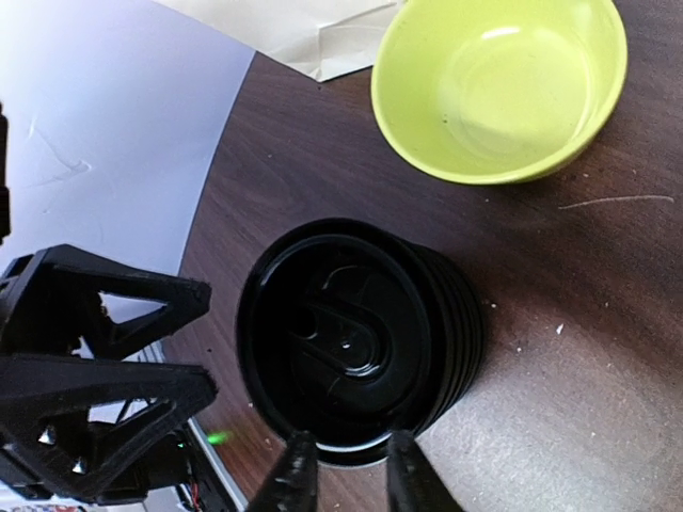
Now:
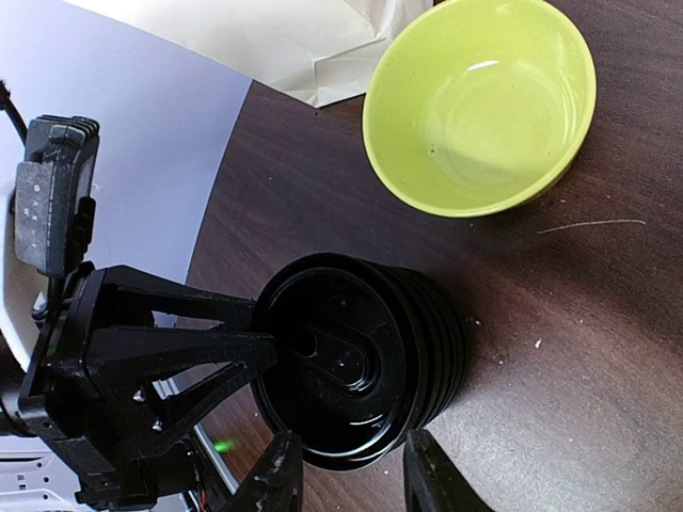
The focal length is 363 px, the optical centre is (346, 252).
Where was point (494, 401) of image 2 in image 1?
[511, 392]
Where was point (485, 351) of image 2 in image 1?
[501, 337]
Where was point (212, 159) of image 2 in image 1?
[210, 140]
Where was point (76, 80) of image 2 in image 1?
[70, 56]
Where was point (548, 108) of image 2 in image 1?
[569, 77]
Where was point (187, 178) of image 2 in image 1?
[183, 159]
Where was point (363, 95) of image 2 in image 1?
[370, 67]
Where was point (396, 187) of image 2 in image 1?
[409, 153]
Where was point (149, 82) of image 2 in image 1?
[146, 59]
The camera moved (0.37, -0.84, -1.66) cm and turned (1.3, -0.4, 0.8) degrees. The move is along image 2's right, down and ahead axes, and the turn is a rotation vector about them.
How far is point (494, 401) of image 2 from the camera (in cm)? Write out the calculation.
In image 1: (511, 392)
Lens distortion: too large to triangulate
Estimated depth ~ 16.5 cm
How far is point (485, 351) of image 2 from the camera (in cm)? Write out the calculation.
In image 1: (501, 337)
Lens distortion: too large to triangulate
Estimated depth ~ 17.3 cm
